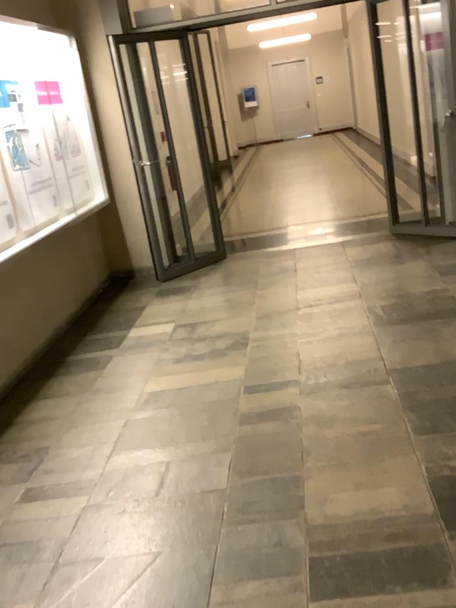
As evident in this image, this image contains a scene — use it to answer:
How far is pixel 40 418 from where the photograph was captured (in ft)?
12.7

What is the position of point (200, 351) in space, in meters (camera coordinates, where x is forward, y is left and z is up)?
(4.41, 0.17, -0.29)

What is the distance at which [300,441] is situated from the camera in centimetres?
311

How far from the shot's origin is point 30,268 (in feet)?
15.6

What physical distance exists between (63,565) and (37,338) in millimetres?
2405

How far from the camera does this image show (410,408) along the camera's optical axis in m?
3.22

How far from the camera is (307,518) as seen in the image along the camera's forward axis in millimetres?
2554

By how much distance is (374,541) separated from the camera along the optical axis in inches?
92.9

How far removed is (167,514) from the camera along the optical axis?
108 inches

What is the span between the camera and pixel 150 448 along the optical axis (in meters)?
3.30

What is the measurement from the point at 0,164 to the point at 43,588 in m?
2.88

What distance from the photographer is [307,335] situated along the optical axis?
14.3 feet

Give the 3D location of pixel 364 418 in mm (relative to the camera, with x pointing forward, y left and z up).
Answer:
(3211, -612, -513)

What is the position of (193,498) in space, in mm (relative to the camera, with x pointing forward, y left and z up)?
(2821, 132, -758)
